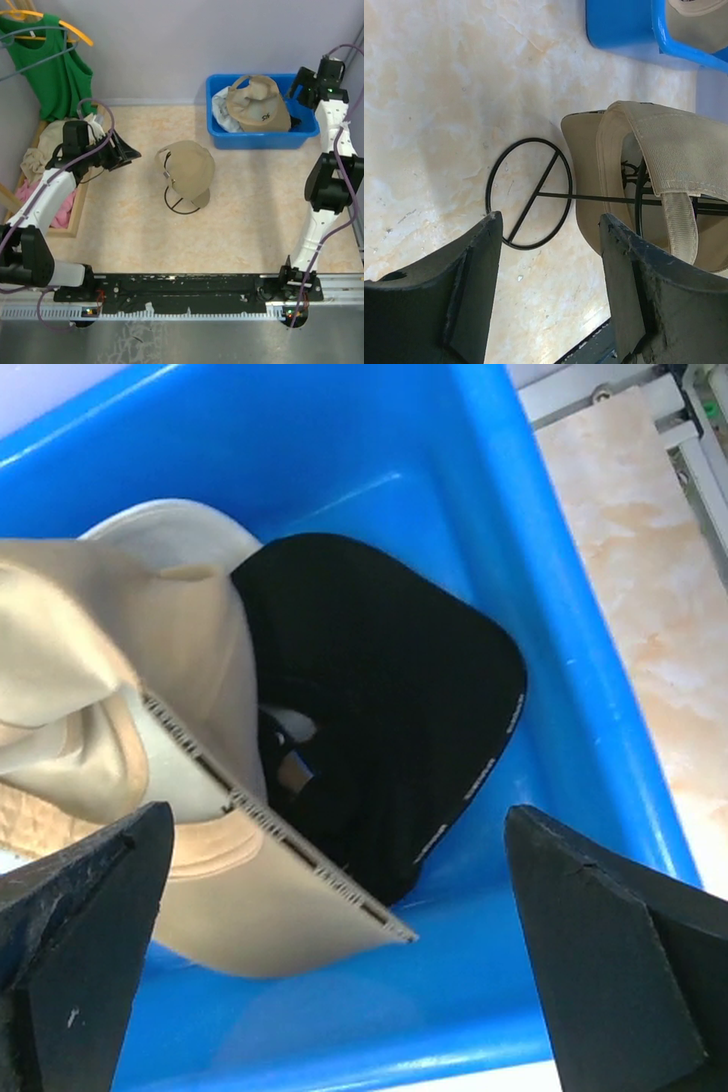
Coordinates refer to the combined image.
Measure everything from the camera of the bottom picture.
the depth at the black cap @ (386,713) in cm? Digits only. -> 29.3
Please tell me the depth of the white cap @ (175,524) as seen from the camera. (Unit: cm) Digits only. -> 30.2
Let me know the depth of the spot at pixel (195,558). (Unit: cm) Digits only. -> 32.3
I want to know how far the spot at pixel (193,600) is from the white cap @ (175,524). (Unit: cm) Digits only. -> 10.7
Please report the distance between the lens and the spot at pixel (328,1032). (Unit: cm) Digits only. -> 23.4
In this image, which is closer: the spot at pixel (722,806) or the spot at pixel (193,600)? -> spot at pixel (193,600)
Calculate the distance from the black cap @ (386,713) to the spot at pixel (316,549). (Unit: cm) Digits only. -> 10.0
